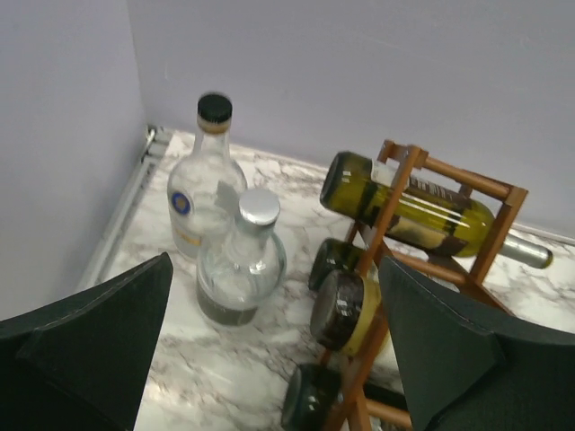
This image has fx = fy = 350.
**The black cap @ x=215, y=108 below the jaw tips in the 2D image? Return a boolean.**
False

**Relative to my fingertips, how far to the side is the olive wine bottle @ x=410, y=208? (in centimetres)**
Right: 14.0 centimeters

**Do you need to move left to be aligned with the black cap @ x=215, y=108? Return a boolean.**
True

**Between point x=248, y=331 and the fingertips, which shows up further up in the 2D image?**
The fingertips

